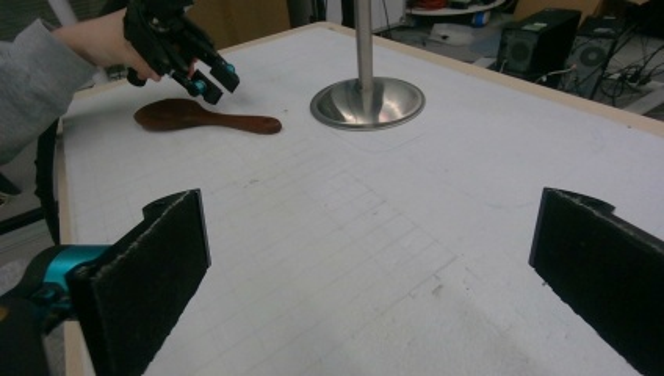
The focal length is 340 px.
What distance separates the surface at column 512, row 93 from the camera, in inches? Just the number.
16.6
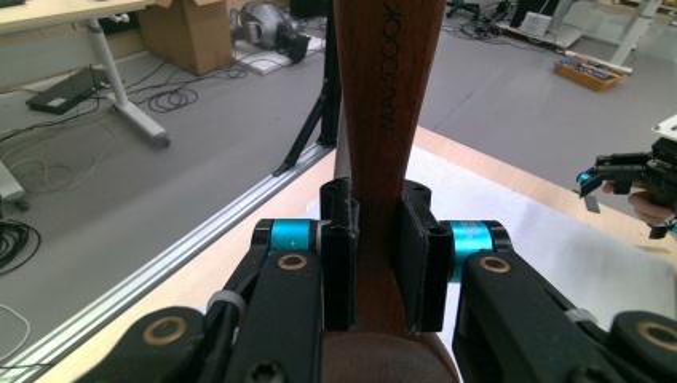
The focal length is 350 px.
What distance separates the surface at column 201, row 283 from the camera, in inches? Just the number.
17.8
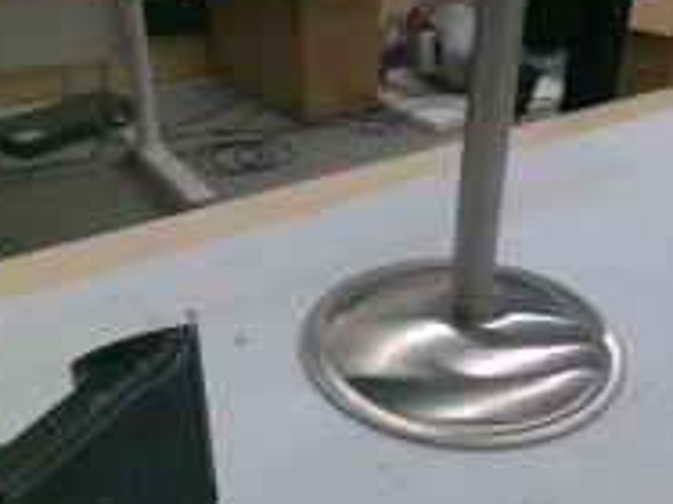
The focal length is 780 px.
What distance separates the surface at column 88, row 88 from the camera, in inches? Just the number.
100.6
